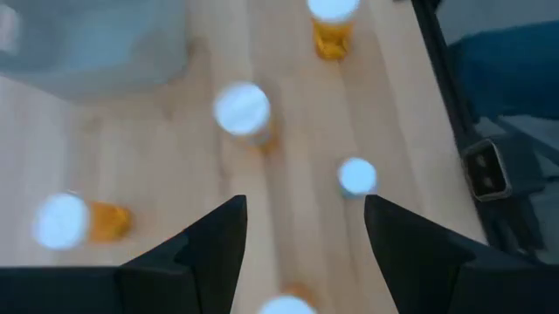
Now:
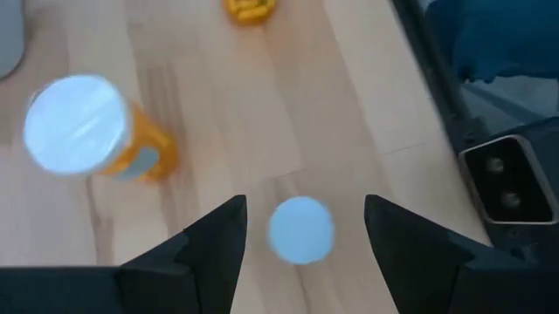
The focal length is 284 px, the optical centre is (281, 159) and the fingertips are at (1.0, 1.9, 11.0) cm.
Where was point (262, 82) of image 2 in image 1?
[335, 97]
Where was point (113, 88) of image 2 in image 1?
[263, 93]
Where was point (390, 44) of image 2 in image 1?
[424, 79]
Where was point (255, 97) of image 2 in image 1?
[330, 106]
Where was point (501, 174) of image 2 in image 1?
[484, 166]
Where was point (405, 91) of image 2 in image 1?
[430, 110]
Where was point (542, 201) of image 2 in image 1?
[501, 180]
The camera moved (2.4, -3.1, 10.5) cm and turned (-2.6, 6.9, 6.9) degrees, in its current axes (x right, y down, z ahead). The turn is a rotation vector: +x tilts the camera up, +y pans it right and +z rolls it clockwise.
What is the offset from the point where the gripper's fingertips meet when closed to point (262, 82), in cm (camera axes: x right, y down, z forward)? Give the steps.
Same point in image 1: (335, 97)
Lens distortion: small
Corrected for the turn = (335, 97) rotated by (2.6, -6.9, -6.9) degrees = (292, 80)
Parallax in x = 292 − 262 = 30 px
Pixels from centre = 292 − 281 = 11 px
Depth = (focal length × move right − pixels from centre × move ahead) ÷ parallax = (284 × 2.4 − 11 × 10.5) ÷ 30 = (681.6 − 115.5) ÷ 30 = 566.1 ÷ 30 = 18.9 cm
Right of the camera = (x − centre x) × depth ÷ focal length = (262 − 281) × 18.9 ÷ 284 = -1.3 cm
Down from the camera = (y − centre y) × depth ÷ focal length = (82 − 159) × 18.9 ÷ 284 = -5.1 cm
Offset = (right, down, depth) − fingertips = (-1.3, -5.1, 18.9) − (1.0, 1.9, 11.0) = (-2.3, -7.0, 7.9) cm
Between the fingers? no
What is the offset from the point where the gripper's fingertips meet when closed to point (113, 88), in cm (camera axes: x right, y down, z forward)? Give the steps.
Same point in image 1: (263, 93)
Lens distortion: small
Corrected for the turn = (263, 93) rotated by (2.6, -6.9, -6.9) degrees = (219, 83)
Parallax in x = 219 − 113 = 106 px
Pixels from centre = 219 − 281 = -62 px
Depth = (focal length × move right − pixels from centre × move ahead) ÷ parallax = (284 × 2.4 − (-62) × 10.5) ÷ 106 = (681.6 − (-651)) ÷ 106 = 1332.6 ÷ 106 = 12.6 cm
Right of the camera = (x − centre x) × depth ÷ focal length = (113 − 281) × 12.6 ÷ 284 = -7.5 cm
Down from the camera = (y − centre y) × depth ÷ focal length = (88 − 159) × 12.6 ÷ 284 = -3.1 cm
Offset = (right, down, depth) − fingertips = (-7.5, -3.1, 12.6) − (1.0, 1.9, 11.0) = (-8.5, -5.0, 1.6) cm
Between the fingers? no
